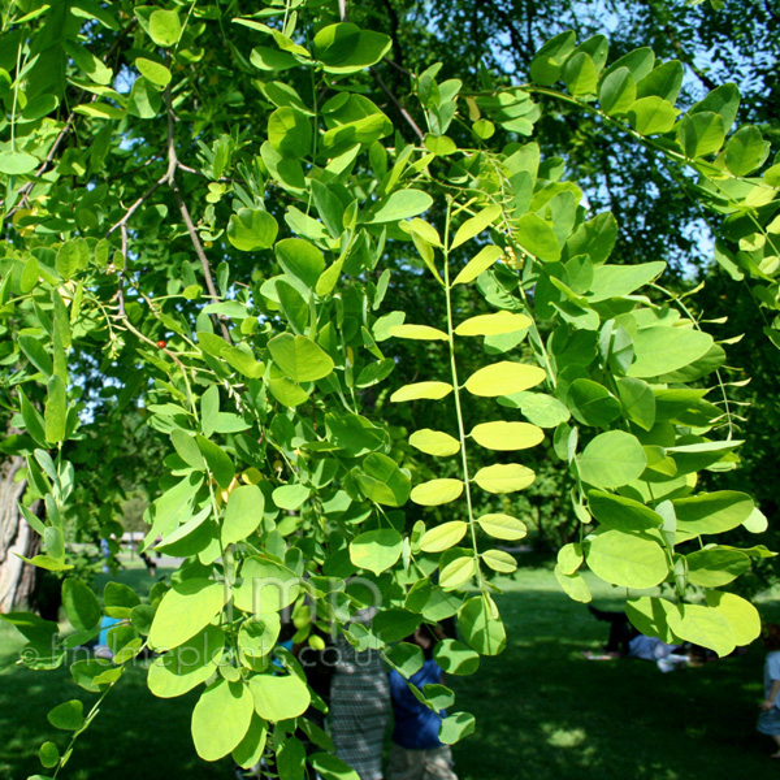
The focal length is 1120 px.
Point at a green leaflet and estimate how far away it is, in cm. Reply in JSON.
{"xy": [667, 350], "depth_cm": 51.7}
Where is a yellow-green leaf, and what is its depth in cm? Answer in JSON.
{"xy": [503, 378], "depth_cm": 52.9}
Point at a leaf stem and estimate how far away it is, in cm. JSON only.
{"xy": [458, 404], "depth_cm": 51.4}
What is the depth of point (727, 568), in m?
0.493
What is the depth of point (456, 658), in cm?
56.1
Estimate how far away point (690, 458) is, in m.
0.505
